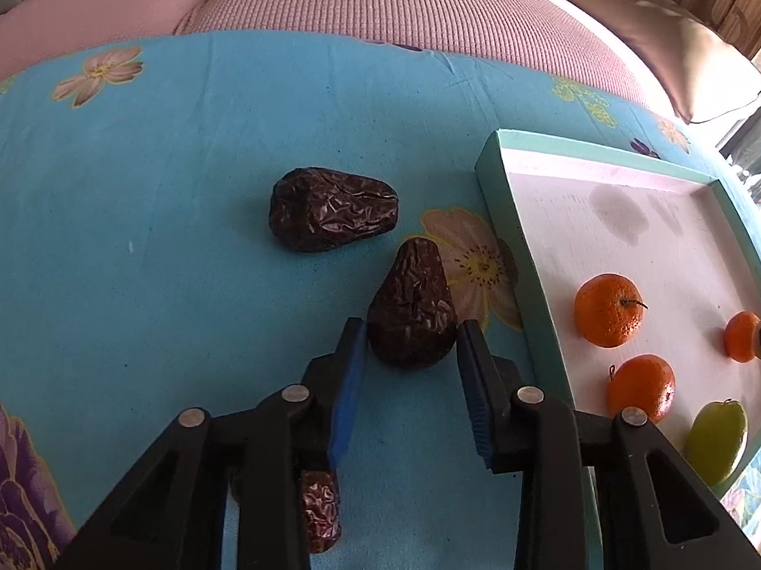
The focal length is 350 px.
The physical width of the dark wrinkled date at (x=412, y=310) comes out to 31 millimeters.
The dark wrinkled date at (x=412, y=310) appears at a camera distance of 117 millimeters.
The blue flowered cloth at (x=174, y=233) is at a depth of 133 millimeters.
